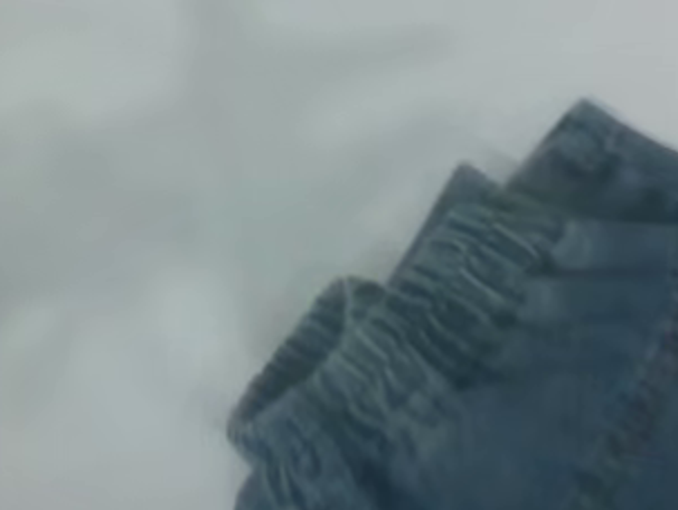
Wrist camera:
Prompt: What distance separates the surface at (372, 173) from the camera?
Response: 0.573 metres.

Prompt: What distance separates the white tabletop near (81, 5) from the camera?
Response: 0.615 metres.

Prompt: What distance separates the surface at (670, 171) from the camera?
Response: 0.536 metres.

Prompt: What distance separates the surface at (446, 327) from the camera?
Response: 0.533 metres.

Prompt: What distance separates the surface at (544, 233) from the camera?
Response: 0.536 metres.

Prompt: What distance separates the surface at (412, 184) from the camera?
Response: 0.568 metres.

